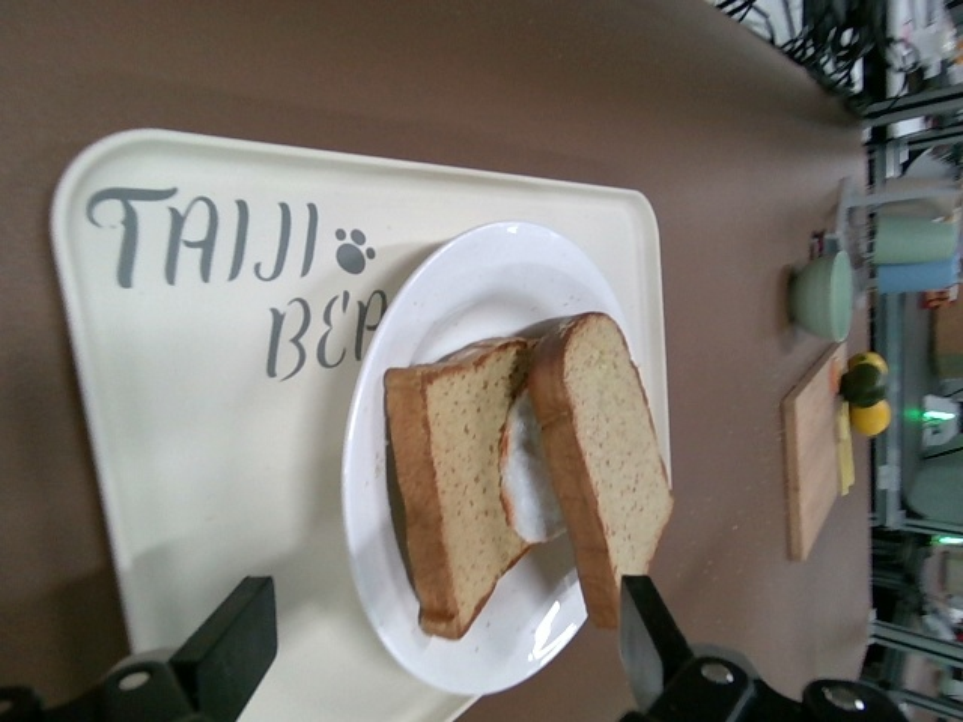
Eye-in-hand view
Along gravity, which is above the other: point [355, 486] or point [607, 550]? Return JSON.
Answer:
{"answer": "point [607, 550]"}
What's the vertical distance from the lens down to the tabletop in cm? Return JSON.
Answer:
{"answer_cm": 20.7}
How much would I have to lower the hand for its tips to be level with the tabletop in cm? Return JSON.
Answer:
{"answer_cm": 9.2}
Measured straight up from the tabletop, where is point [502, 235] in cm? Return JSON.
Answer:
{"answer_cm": 3.4}
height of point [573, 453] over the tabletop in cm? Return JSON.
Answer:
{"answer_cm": 6.4}
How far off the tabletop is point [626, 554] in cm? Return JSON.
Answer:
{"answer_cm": 7.2}
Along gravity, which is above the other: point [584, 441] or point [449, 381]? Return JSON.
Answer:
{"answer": "point [584, 441]"}
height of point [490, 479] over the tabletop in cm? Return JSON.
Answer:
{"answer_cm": 3.2}
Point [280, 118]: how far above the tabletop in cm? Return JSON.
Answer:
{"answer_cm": 0.0}
